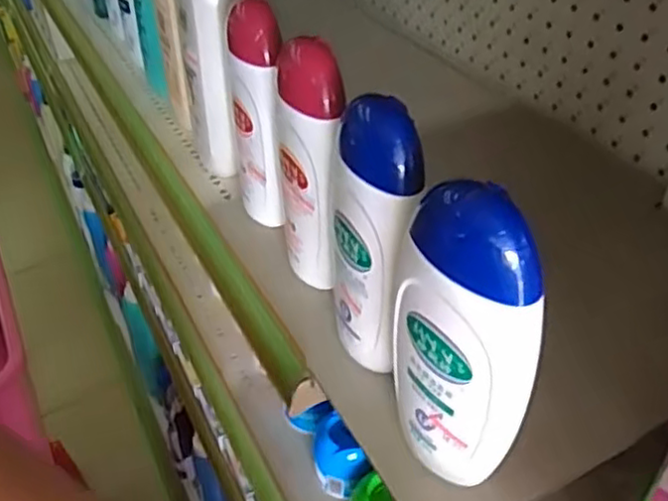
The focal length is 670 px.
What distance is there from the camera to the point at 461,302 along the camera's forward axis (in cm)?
28.9

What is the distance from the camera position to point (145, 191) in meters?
1.052

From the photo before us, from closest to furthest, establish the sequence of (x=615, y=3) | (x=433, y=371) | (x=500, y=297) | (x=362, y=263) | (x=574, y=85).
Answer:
1. (x=500, y=297)
2. (x=433, y=371)
3. (x=362, y=263)
4. (x=615, y=3)
5. (x=574, y=85)

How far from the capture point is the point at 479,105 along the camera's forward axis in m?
0.722

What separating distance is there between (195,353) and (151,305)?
0.458 meters

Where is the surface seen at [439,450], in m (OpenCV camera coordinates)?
(0.053, 0.103, 0.359)

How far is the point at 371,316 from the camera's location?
396 mm

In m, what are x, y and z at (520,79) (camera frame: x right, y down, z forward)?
(0.183, -0.169, 0.666)

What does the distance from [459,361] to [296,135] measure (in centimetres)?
17.2

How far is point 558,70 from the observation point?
62.7 centimetres

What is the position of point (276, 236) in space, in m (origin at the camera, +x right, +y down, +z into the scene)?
(-0.047, -0.012, 0.535)

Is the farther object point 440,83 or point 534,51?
point 440,83

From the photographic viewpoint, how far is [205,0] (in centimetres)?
47.8

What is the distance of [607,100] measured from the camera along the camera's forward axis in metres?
0.588

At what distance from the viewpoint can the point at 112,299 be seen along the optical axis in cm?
168.2

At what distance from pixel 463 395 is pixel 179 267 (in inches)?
28.56

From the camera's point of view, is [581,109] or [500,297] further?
[581,109]

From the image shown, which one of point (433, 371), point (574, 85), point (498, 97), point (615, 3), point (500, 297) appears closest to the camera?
point (500, 297)

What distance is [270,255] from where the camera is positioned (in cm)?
53.9

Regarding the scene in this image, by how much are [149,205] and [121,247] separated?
11.90 inches

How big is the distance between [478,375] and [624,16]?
1.240ft

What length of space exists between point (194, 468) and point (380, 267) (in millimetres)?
1135

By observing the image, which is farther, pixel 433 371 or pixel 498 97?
pixel 498 97
